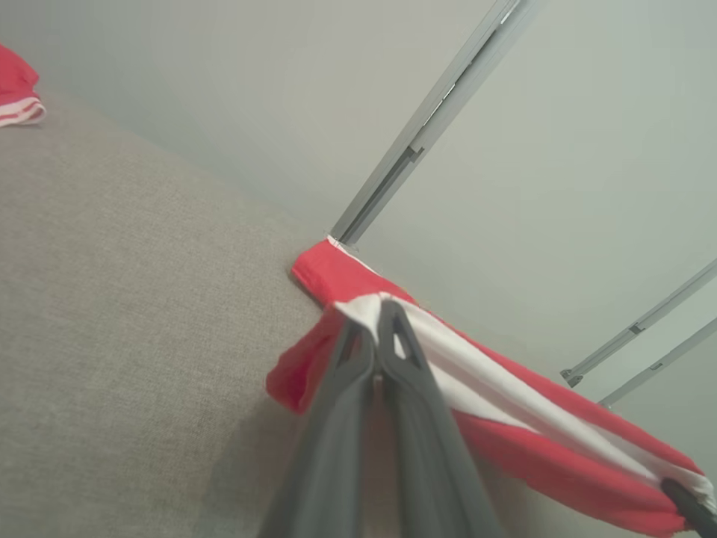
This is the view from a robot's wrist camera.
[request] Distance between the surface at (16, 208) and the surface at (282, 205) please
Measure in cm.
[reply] 55.5cm
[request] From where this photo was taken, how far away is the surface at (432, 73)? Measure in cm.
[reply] 67.7cm
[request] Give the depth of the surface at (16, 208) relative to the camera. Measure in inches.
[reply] 8.7in
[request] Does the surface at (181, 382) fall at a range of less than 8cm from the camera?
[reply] Nope
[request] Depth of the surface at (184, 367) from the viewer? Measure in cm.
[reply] 20.7cm
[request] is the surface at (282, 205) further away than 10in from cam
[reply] Yep
